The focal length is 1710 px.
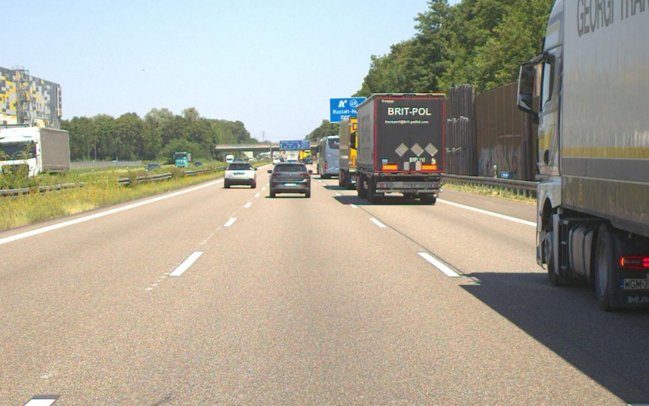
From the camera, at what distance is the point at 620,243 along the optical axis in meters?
17.2

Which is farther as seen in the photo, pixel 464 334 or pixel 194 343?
pixel 464 334

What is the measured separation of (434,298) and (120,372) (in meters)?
7.07

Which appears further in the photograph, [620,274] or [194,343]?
[620,274]

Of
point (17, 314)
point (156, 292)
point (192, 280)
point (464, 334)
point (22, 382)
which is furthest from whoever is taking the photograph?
point (192, 280)

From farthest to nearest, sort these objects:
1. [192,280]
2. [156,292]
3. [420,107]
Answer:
1. [420,107]
2. [192,280]
3. [156,292]

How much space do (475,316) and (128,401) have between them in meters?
6.48

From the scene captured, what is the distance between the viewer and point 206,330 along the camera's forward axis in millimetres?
15113

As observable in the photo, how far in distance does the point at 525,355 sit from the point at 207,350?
2.51 metres

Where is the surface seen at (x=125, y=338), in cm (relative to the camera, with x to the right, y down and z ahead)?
(-167, 113, 1437)

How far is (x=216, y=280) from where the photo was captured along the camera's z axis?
2115 cm

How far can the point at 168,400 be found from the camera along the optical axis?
10765 millimetres

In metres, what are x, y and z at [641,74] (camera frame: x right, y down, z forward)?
(2.94, -1.19, 15.89)

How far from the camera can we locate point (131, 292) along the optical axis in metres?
19.1

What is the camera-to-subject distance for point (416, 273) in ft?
74.1

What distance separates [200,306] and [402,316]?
2.23 meters

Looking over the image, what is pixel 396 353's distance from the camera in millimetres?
13439

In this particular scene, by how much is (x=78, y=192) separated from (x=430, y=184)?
1328 cm

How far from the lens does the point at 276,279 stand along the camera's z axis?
69.9 ft

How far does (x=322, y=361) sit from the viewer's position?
12.8 meters

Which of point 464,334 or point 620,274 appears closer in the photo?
point 464,334

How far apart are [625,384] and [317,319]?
495 cm

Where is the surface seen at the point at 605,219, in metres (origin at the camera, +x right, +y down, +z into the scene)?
(3.13, 0.18, 19.05)
